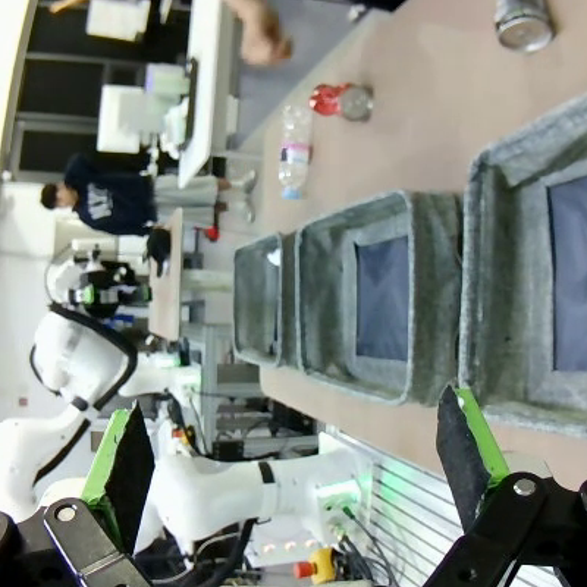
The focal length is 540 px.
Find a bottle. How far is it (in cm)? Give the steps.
Position in the image: (297, 118)
Edges: (292, 199), (298, 106)
Apparent span = √((298 - 292)² + (199 - 106)²) = 93 px
Actual span ≈ 17.0 cm
Distance from the camera = focal length × actual span / apparent span = 540 × 17.0 / 93 = 98.7 cm
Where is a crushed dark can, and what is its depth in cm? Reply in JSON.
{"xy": [521, 16], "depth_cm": 39.9}
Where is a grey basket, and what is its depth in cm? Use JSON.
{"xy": [423, 217], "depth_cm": 51.5}
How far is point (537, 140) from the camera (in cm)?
36.8
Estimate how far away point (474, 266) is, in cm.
42.9
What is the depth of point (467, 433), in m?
0.120
